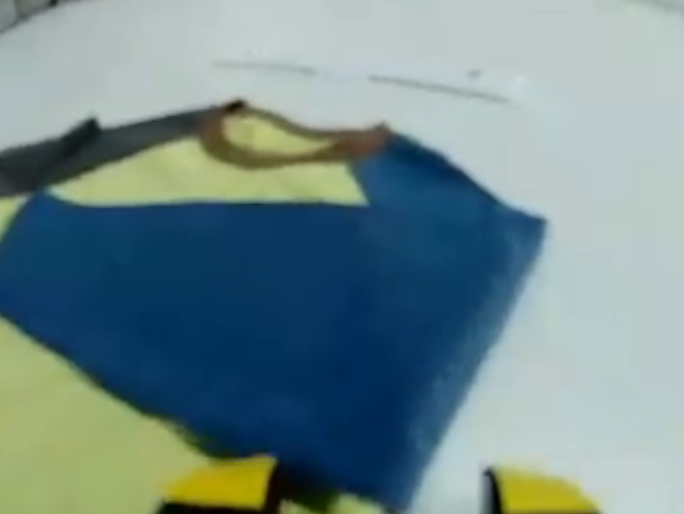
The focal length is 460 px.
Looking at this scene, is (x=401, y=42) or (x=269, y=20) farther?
(x=269, y=20)

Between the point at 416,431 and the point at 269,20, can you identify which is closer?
the point at 416,431

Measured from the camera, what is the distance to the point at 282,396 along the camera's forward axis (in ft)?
0.488

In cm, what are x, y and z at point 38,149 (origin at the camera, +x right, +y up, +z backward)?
(-26.3, 9.0, -32.5)

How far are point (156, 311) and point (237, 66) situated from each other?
1.006ft

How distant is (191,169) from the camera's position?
10.37 inches

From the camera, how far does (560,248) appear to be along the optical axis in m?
0.195

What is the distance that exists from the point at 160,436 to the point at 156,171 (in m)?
0.177

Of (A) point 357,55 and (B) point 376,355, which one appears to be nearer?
(B) point 376,355

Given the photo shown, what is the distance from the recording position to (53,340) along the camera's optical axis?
0.174 meters

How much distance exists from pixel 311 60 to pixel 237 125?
5.50 inches

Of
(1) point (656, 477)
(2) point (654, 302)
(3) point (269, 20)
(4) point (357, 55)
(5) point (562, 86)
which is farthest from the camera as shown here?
(3) point (269, 20)

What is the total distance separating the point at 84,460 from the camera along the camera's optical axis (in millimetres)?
133

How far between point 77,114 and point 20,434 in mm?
343

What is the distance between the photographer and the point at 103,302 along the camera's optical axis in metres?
0.187

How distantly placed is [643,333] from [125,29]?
2.596ft

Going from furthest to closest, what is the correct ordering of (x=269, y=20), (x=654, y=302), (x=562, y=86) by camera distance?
(x=269, y=20), (x=562, y=86), (x=654, y=302)

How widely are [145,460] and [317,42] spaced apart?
0.419m

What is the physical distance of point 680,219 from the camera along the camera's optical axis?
0.201m

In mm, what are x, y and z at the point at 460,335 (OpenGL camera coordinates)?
(42, -29, -160)

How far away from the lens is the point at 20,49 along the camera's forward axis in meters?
0.773

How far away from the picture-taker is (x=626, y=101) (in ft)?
1.000

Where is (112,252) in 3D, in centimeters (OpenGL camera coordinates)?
(-11.5, 0.2, -21.0)
